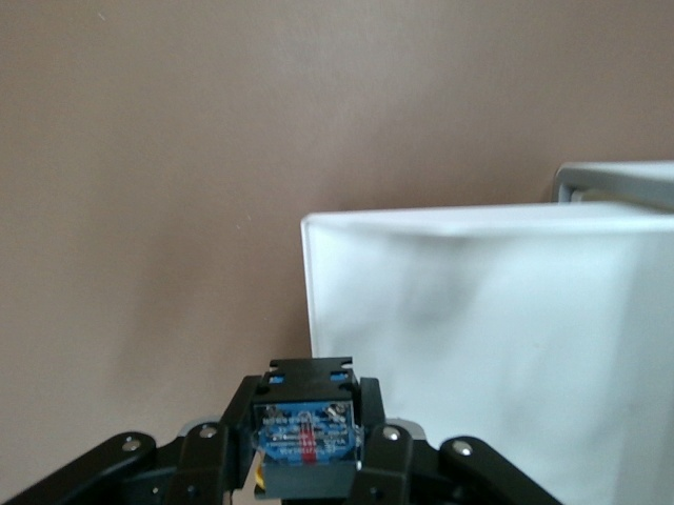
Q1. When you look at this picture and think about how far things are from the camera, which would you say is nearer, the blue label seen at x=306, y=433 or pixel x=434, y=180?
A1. the blue label seen at x=306, y=433

